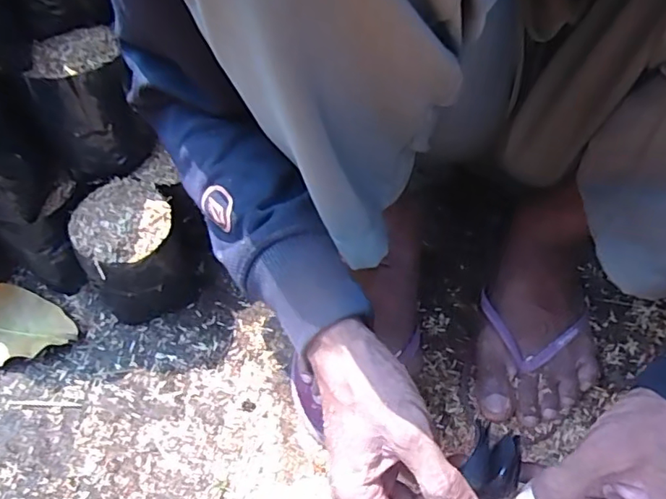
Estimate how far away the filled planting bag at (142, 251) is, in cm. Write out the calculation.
Edge pixels: (102, 185), (167, 314)
Actual size ≈ 13.9 cm
Apparent size = √((167 - 102)² + (314 - 185)²) = 144 px
Focal length ≈ 550 px
Distance = focal length × actual size / apparent size = 550 × 13.9 / 144 = 53.1 cm
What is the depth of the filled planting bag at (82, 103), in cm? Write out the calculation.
Edge pixels: (59, 35), (115, 177)
Actual size ≈ 13.4 cm
Apparent size = √((115 - 59)² + (177 - 35)²) = 153 px
Distance = focal length × actual size / apparent size = 550 × 13.4 / 153 = 48.2 cm
